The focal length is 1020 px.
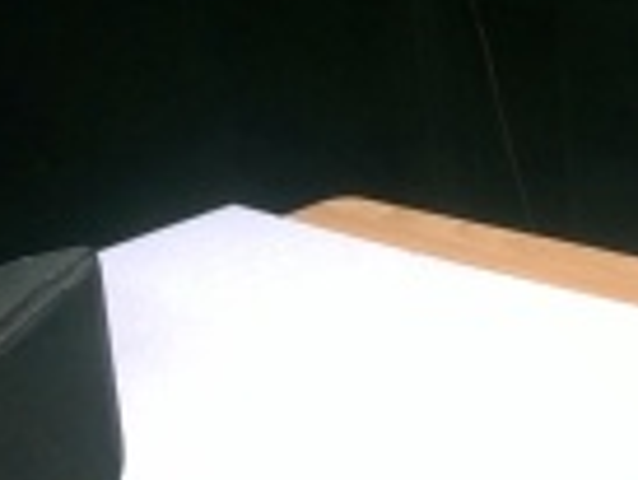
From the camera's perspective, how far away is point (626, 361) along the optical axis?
0.454 meters

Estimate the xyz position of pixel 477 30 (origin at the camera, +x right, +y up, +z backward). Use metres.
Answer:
(0.243, 0.320, -1.522)

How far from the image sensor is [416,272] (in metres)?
0.599

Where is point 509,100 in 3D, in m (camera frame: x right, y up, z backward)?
(0.305, 0.223, -1.584)

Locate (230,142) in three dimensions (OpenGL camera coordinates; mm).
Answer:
(-102, 119, -1262)

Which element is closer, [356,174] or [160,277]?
[160,277]

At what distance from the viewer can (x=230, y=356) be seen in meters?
0.529

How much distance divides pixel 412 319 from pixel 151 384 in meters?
0.134

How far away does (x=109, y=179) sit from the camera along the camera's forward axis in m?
1.169

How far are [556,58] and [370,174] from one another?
1.408 ft

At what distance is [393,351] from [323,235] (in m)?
0.190

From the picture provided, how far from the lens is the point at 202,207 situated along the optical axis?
4.118 ft

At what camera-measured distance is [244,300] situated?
23.55 inches

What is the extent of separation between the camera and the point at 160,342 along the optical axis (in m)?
0.560

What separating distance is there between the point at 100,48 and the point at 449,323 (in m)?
0.727

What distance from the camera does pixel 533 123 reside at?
162.3 centimetres

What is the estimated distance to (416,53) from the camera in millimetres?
1374

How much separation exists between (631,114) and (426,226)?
109.7 cm

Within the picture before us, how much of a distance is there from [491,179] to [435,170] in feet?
0.628
